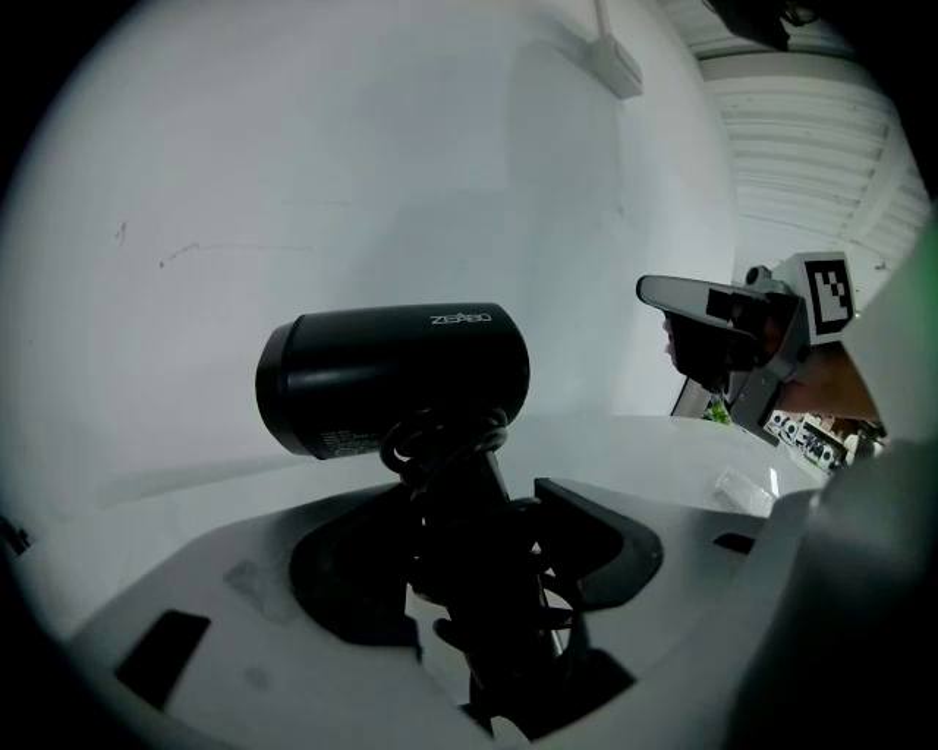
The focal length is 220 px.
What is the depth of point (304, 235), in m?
0.13
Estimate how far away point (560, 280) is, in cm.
25.4
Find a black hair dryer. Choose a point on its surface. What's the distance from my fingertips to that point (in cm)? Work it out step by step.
Where the fingertips would meet: pixel (486, 475), depth ~ 11.0 cm
Black hair dryer: pixel (392, 378), depth ~ 9.2 cm
Ahead = object depth - fingertip depth = 9.2 - 11.0 = -1.8 cm
Right of the fingertips ~ -4.2 cm
Down from the fingertips ~ -5.1 cm
Distance = sqrt(ahead**2 + right**2 + down**2) = sqrt((-1.8)**2 + (-4.2)**2 + (-5.1)**2) = 6.8 cm
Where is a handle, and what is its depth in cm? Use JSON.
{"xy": [460, 498], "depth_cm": 9.0}
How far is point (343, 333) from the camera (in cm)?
9.2
